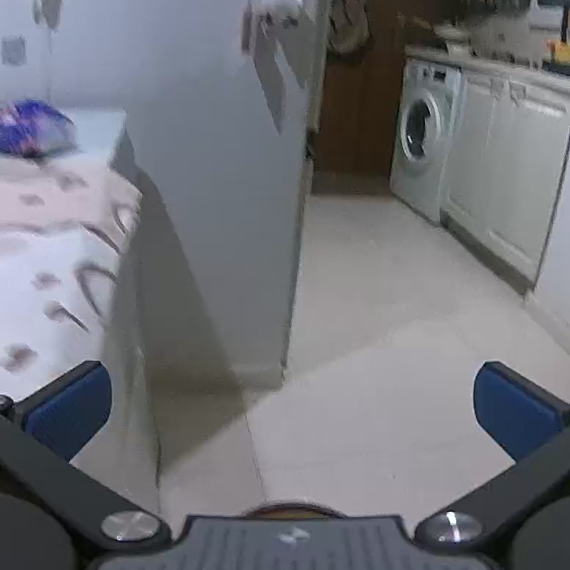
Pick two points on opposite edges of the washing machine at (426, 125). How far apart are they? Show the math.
Actual size ≈ 84.1 cm
Edges: (414, 210), (435, 63)
Apparent size = √((435 − 414)² + (210 − 63)²) = 148 px
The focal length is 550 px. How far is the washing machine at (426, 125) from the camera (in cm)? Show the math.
Depth = focal length × actual size / apparent size = 550 × 84.1 / 148 = 312.5 cm
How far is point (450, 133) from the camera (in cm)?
269.6
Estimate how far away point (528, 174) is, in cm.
208.8
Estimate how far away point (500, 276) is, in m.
2.360
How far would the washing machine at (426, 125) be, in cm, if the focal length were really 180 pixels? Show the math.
Depth = focal length × actual size / apparent size = 180 × 84.1 / 148 = 102.3 cm
